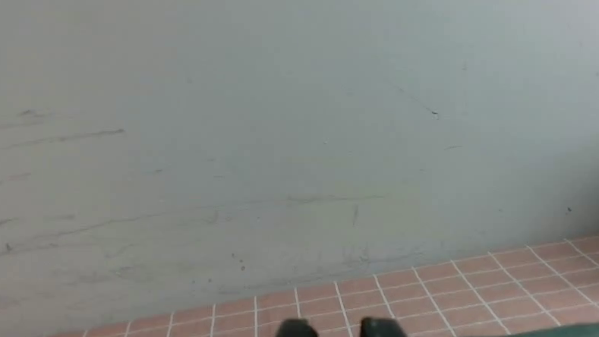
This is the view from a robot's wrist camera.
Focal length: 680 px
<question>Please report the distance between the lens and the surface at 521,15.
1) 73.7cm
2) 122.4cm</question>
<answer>1) 73.7cm</answer>
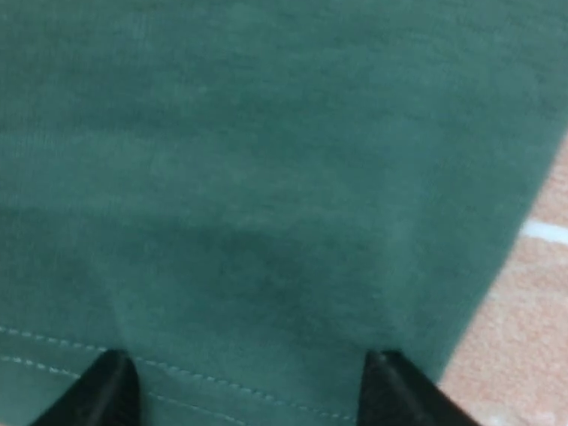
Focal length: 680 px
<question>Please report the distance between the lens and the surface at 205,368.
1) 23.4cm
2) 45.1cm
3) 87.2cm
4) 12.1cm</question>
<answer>4) 12.1cm</answer>
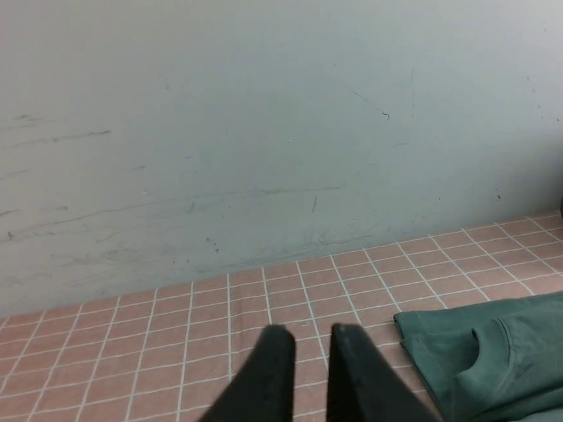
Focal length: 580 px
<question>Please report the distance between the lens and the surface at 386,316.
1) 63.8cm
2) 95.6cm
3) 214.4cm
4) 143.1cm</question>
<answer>1) 63.8cm</answer>
